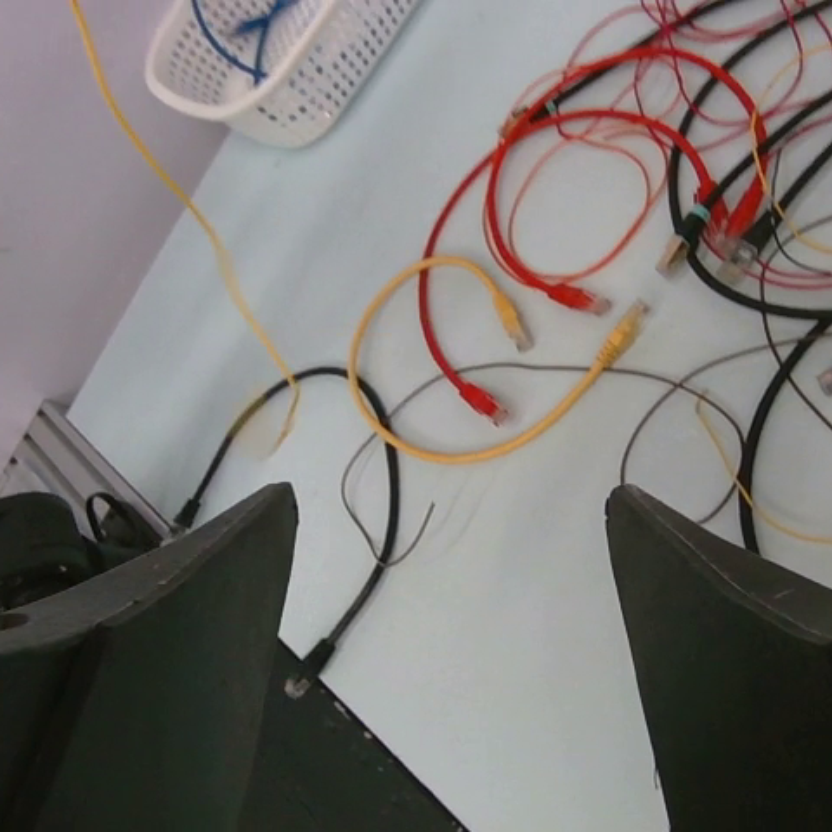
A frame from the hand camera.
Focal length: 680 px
What's the distance between the gripper's fingertips and the yellow plug at 626,330?
[A] 27.1 cm [B] 14.3 cm
[A]
